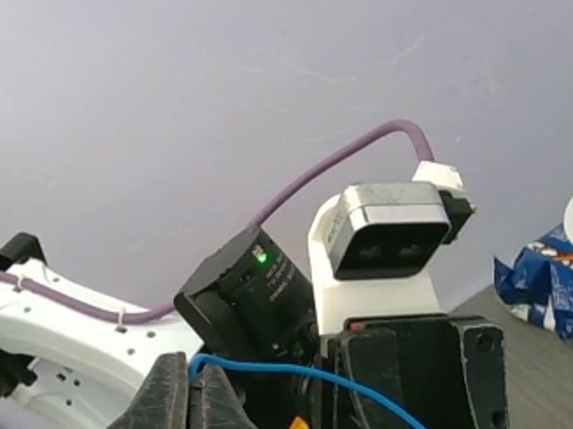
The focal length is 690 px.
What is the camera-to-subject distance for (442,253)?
3.105ft

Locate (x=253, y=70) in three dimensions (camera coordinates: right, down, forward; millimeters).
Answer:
(-41, -164, 815)

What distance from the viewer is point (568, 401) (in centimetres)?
67.4

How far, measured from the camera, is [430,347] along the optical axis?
29.7 cm

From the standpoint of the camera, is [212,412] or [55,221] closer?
[212,412]

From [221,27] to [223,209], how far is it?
21.1 centimetres

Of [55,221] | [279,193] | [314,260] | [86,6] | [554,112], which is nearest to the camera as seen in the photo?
[314,260]

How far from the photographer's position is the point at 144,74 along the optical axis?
2.563 feet

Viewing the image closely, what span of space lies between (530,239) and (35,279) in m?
0.701

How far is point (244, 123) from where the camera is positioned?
0.828 meters

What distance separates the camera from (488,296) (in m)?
0.872

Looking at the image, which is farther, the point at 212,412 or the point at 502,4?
the point at 502,4

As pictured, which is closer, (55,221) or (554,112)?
(55,221)

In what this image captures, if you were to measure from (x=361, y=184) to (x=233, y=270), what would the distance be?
3.41 inches

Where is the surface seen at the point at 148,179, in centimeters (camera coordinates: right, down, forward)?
(-16.5, -4.2, 81.3)

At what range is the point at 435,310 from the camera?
12.27 inches

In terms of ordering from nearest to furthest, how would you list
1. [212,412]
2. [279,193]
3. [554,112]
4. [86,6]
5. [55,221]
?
1. [212,412]
2. [86,6]
3. [55,221]
4. [279,193]
5. [554,112]

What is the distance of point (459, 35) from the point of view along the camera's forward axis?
0.872 meters

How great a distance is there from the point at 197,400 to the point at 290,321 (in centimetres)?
24.6

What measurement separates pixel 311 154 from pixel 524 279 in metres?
0.283

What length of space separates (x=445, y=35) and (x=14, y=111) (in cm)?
51.1

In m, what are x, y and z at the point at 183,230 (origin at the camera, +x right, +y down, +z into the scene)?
(-0.128, 0.020, 0.841)

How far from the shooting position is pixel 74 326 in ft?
1.517
